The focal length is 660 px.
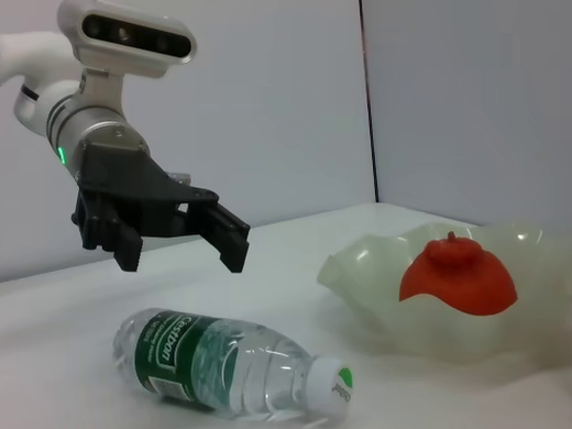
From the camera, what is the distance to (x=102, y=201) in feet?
1.11

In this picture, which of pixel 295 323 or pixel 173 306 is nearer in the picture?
pixel 295 323

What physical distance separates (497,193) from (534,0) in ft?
0.72

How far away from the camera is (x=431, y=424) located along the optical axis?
40.9 centimetres

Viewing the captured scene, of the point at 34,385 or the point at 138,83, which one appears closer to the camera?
the point at 34,385

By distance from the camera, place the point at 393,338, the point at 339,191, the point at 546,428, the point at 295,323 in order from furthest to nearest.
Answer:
the point at 339,191
the point at 295,323
the point at 393,338
the point at 546,428

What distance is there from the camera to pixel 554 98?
0.70 metres

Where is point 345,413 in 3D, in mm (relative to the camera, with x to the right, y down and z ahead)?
(39, 128, 430)

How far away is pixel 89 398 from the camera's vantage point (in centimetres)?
49.5

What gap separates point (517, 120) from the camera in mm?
751

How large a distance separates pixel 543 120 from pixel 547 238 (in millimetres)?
181

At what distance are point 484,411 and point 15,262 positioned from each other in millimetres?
662

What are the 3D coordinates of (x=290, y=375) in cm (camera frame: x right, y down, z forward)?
(0.3, 10.1, 41.4)

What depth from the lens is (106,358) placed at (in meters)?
0.57

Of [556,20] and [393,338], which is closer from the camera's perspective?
[393,338]

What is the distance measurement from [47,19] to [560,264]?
661mm

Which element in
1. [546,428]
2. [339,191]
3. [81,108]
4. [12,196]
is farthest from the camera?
[339,191]

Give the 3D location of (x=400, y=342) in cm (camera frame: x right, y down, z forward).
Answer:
(8.6, 9.6, 49.8)

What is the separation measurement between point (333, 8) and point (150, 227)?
69.7cm

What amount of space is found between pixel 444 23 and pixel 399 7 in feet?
0.31

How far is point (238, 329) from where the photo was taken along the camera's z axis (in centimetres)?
44.4

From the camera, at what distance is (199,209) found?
35.8cm

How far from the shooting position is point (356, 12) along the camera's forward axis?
97.8 centimetres
